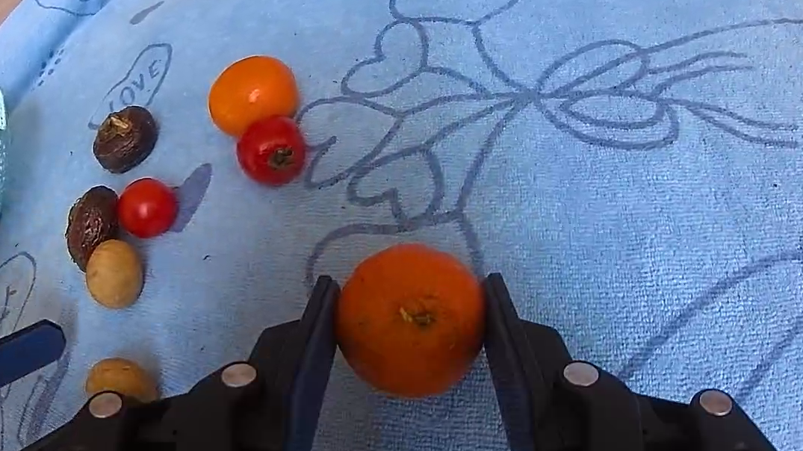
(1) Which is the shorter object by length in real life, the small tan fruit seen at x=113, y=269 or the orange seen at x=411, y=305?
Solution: the small tan fruit
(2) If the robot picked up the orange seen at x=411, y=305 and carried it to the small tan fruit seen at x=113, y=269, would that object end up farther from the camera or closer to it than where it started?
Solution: farther
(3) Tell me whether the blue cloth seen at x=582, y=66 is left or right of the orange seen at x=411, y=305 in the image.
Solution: right
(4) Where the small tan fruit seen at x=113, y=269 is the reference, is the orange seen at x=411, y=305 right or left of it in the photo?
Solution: right
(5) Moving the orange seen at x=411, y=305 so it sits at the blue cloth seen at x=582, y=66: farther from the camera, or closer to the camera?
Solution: farther
